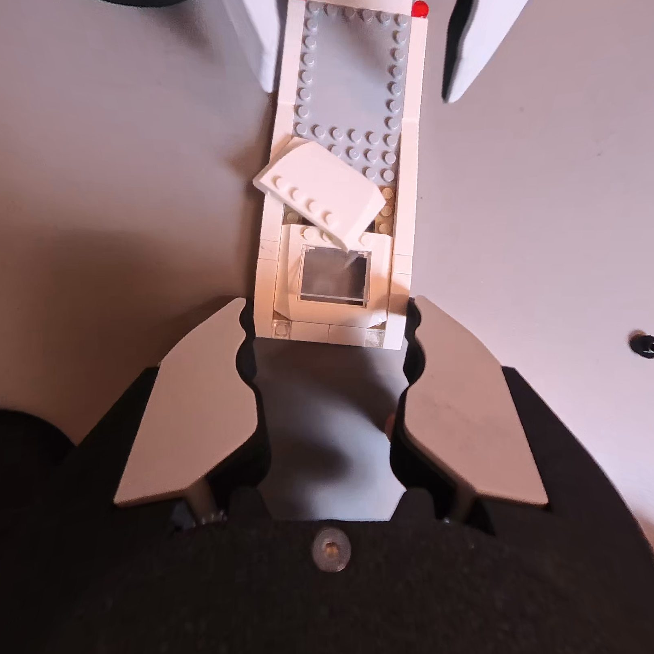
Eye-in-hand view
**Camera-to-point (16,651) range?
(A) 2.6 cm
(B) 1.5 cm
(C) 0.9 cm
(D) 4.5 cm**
(D) 4.5 cm

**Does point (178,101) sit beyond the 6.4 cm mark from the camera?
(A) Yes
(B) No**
(A) Yes

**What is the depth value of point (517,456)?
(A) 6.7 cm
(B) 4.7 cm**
(A) 6.7 cm

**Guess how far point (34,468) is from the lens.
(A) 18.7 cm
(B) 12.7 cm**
(B) 12.7 cm

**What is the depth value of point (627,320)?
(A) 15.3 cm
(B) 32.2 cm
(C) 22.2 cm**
(A) 15.3 cm

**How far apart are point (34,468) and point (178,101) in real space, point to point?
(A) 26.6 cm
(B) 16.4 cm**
(B) 16.4 cm

